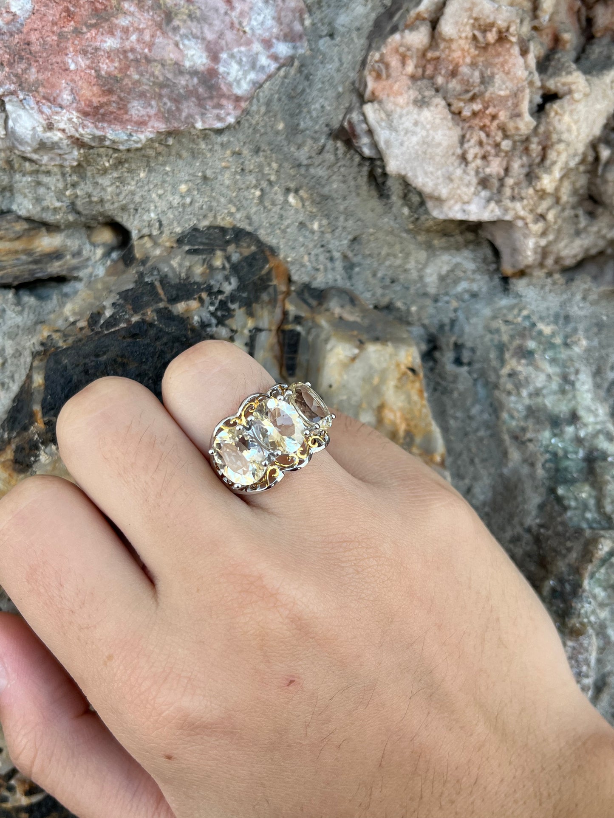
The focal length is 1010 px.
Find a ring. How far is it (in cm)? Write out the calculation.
Position in the image: (269, 437)
Edges: (217, 473), (322, 400)
Size in pixels = √((322 - 217)² + (473 - 400)²) = 128 px
True size ≈ 2.1 cm
Depth = focal length · true size / size in pixels = 1010 · 2.1 / 128 = 16.6 cm
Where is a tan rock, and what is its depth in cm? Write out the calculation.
Position in the image: (363, 368)
Edges: (293, 294), (445, 473)
Size in pixels = √((445 - 293)² + (473 - 294)²) = 235 px
True size ≈ 4.4 cm
Depth = focal length · true size / size in pixels = 1010 · 4.4 / 235 = 18.9 cm
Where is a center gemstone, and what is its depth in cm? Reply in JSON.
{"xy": [278, 425], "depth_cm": 16.6}
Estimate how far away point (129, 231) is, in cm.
18.4
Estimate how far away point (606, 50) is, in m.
0.177
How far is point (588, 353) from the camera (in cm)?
19.5
